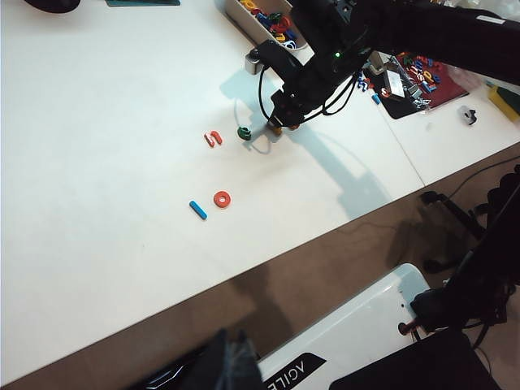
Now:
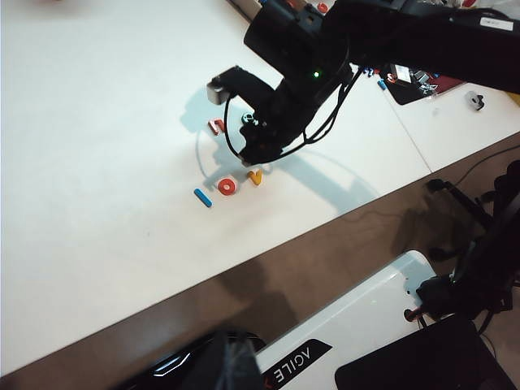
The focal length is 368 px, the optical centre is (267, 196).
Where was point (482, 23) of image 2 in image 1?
moved
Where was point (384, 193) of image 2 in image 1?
[379, 206]
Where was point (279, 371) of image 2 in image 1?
[272, 385]
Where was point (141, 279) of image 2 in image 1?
[136, 292]
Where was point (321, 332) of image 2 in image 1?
[315, 346]
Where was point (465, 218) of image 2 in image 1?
[460, 231]
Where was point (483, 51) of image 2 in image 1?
moved
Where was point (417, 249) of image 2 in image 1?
[411, 262]
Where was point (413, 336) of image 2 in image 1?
[408, 350]
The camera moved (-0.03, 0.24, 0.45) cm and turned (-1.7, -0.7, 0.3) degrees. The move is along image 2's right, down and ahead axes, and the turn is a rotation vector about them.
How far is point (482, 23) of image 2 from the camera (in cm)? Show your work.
In image 1: it moved, so can't triangulate
Depth ~ 31.3 cm
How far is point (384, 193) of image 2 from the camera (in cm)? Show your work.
In image 1: (379, 206)
Lens distortion: small
Without the rotation = (379, 206) rotated by (1.7, 0.7, -0.3) degrees = (384, 194)
Parallax in y = 194 - 193 = 1 px, too small to triangulate
Depth ~ 68.2 cm
